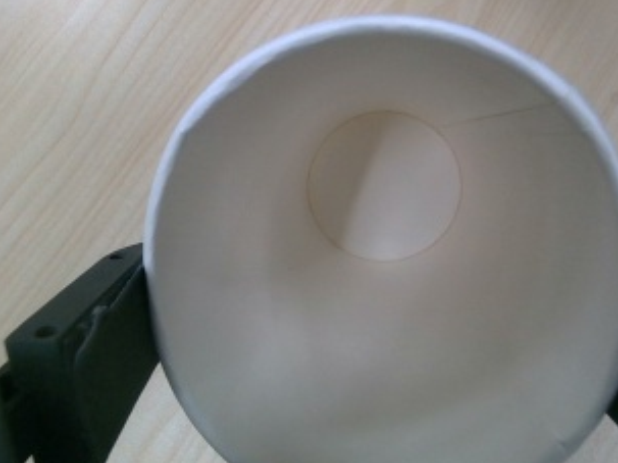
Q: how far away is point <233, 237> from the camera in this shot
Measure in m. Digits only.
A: 0.098
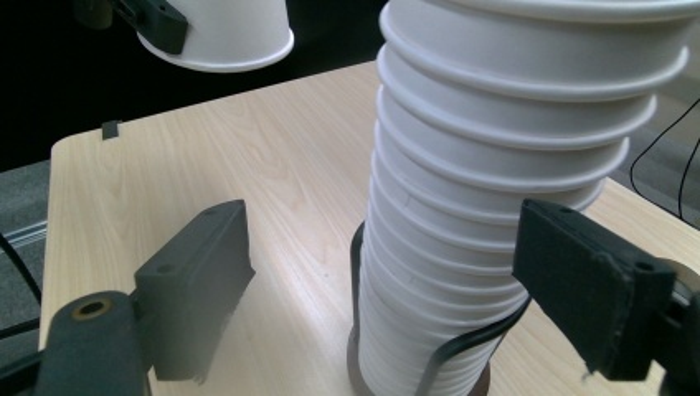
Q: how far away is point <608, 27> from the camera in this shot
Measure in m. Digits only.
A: 0.077
